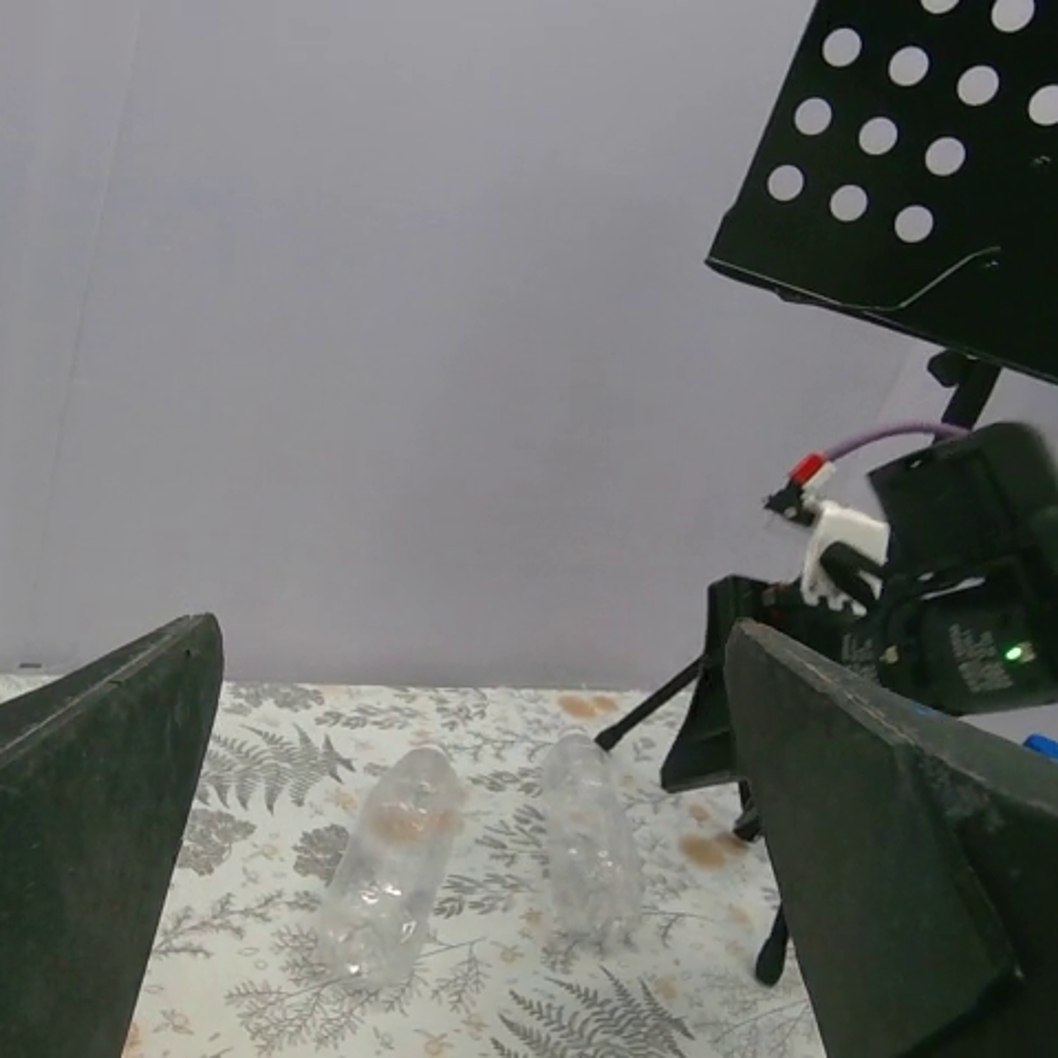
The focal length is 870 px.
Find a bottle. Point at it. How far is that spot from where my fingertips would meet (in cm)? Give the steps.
Where the fingertips would meet: pixel (475, 641), depth ≈ 14.9 cm
Bottle: pixel (380, 898), depth ≈ 56.0 cm
Forward = object depth - fingertip depth = 56.0 - 14.9 = 41.1 cm
Right of the fingertips ≈ -6.5 cm
Down from the fingertips ≈ 21.7 cm
Distance = √(forward² + right² + down²) = √(41.1² + (-6.5)² + 21.7²) = 46.9 cm
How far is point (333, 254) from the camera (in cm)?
63.7
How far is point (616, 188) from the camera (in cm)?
71.1
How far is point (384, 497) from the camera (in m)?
0.74
